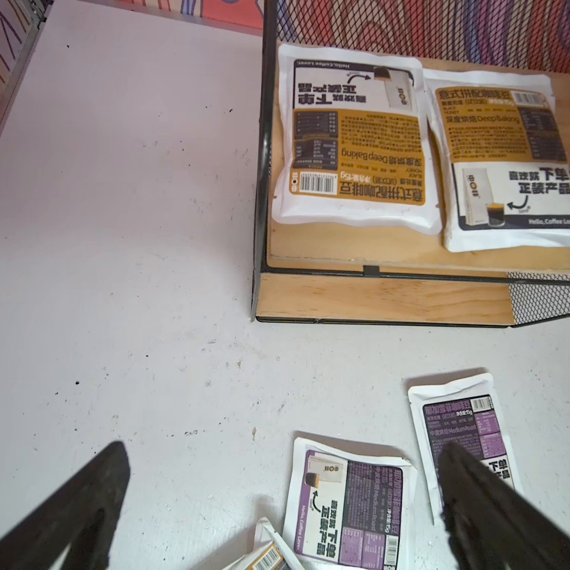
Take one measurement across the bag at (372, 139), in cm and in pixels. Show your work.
Actual span ≈ 8.8 cm
Edges: (284, 136), (428, 142)
Span in the image = √((428 − 284)² + (142 − 136)²) = 144 px
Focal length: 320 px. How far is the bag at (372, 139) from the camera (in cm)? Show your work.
Depth = focal length × actual span ÷ span in the image = 320 × 8.8 ÷ 144 = 19.6 cm
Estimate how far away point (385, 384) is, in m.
0.336
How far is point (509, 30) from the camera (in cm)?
42.9
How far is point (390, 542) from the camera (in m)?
0.286
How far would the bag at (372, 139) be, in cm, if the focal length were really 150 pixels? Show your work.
Depth = focal length × actual span ÷ span in the image = 150 × 8.8 ÷ 144 = 9.2 cm
